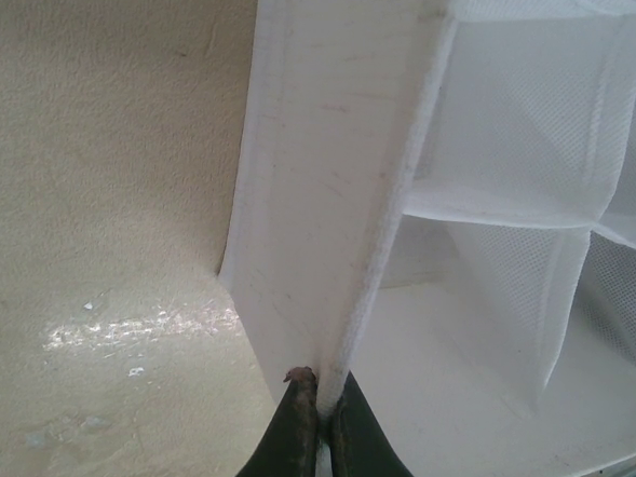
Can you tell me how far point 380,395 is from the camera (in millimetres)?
135

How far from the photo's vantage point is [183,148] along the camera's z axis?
145 millimetres

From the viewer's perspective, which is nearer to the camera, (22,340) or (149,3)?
(149,3)

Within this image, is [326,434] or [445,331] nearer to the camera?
[326,434]

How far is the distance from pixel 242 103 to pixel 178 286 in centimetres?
7.4

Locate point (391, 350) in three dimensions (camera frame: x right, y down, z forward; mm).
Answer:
(27, 41, 155)

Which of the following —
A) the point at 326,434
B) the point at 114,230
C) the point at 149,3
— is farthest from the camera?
the point at 114,230

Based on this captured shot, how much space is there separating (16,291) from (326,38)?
12.9cm

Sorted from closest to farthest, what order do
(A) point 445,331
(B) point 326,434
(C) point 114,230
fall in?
(B) point 326,434 < (C) point 114,230 < (A) point 445,331

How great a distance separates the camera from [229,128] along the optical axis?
5.86 inches

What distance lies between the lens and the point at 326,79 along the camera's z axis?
0.294 ft

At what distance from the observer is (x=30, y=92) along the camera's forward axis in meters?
0.120

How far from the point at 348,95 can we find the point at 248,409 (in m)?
0.170

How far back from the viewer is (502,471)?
0.119m

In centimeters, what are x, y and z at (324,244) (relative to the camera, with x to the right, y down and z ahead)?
(0.1, 0.1, 8.3)

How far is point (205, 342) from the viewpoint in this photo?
0.585 ft

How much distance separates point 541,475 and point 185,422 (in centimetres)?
14.4

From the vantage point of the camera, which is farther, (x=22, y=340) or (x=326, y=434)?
(x=22, y=340)

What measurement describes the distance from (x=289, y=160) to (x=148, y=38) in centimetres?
6.6

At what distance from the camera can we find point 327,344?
75mm

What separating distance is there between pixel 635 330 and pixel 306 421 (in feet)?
0.600

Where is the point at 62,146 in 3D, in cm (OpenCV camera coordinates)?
(-7.9, -2.9, 12.9)

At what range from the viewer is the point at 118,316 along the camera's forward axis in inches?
6.20
